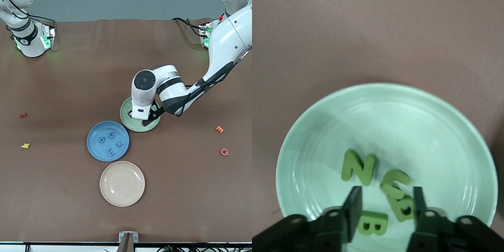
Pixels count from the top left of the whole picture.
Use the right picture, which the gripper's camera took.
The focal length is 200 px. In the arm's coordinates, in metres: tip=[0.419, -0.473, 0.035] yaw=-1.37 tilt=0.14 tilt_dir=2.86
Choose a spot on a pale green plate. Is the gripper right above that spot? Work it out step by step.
Pale green plate: pixel (429, 131)
Going straight down, the gripper lands at: (390, 187)
Gap right in the picture ≈ 0.036 m
Gap up in the picture ≈ 0.052 m
Picture right, in the arm's axes = (cos(yaw), sin(yaw)) = (cos(-1.37), sin(-1.37)) = (0.199, -0.980)
Picture up, in the arm's axes = (-sin(yaw), cos(yaw)) = (0.980, 0.199)
Move = gap right × picture right + gap up × picture up = 0.036 × (0.199, -0.980) + 0.052 × (0.980, 0.199) = (0.058, -0.025) m
Goal = tip + move = (0.419, -0.473) + (0.058, -0.025) = (0.477, -0.498) m
Distance to move = √(0.058² + (-0.025)²) = 0.063 m
Lined up (within 0.02 m)? 0.063 ≥ 0.02, so no
